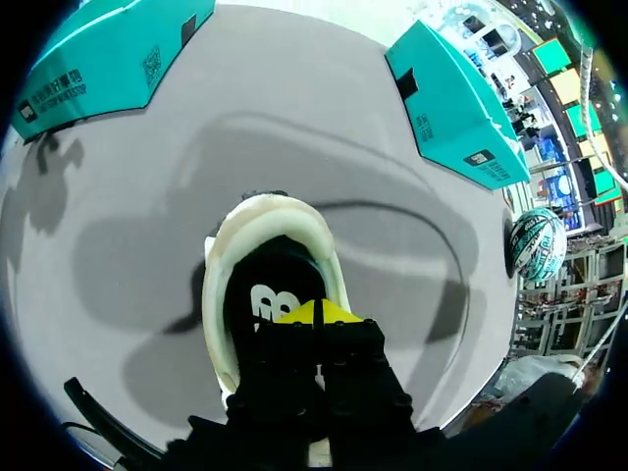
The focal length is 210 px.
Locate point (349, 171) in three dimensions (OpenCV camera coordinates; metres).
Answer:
(0.037, -0.064, 0.237)

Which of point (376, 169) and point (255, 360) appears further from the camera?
point (376, 169)

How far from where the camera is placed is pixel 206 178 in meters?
0.173

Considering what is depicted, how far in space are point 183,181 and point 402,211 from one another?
260 millimetres

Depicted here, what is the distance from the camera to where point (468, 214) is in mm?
345

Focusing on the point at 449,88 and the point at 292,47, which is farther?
the point at 292,47

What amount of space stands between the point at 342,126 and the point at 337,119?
1.2 cm

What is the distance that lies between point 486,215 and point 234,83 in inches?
22.54

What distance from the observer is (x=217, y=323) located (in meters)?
0.089

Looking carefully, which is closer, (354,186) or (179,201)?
(179,201)

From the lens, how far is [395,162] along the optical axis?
273mm

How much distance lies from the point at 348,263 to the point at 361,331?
0.452 feet

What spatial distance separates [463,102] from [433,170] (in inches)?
5.27

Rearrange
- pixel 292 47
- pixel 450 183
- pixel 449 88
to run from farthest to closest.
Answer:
pixel 450 183, pixel 292 47, pixel 449 88

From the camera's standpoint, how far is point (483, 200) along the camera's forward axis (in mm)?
395

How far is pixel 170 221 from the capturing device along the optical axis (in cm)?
15.3

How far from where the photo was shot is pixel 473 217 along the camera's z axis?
35.3 centimetres

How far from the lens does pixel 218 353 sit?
0.086 m

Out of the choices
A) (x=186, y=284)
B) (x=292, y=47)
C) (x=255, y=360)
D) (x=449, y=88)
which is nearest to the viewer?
(x=255, y=360)

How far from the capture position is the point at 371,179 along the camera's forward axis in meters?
0.248

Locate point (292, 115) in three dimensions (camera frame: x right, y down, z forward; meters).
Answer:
(-0.030, -0.131, 0.221)

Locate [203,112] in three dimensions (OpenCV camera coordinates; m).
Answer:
(-0.127, -0.125, 0.179)

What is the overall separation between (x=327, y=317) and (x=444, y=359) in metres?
0.338
